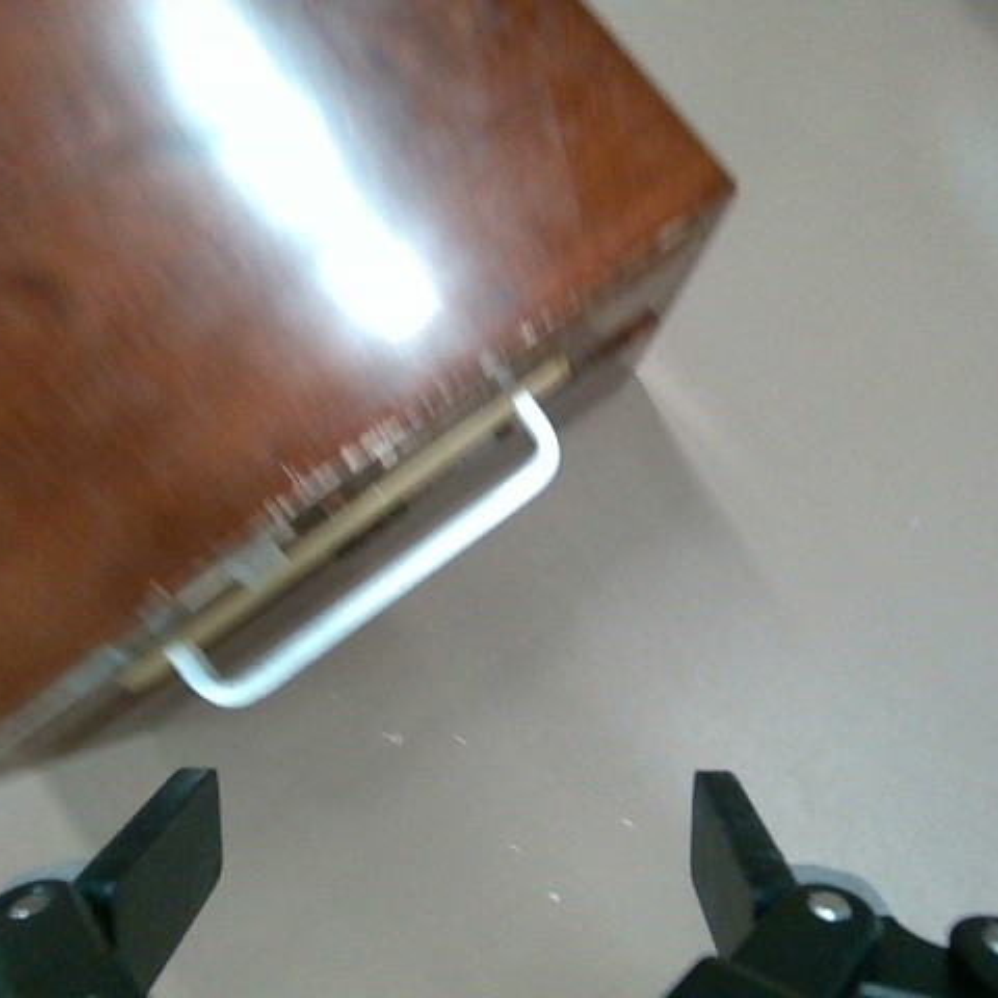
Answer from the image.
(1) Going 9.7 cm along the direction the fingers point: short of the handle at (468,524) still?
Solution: yes
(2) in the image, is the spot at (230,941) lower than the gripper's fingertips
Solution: yes
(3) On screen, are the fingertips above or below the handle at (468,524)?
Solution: below
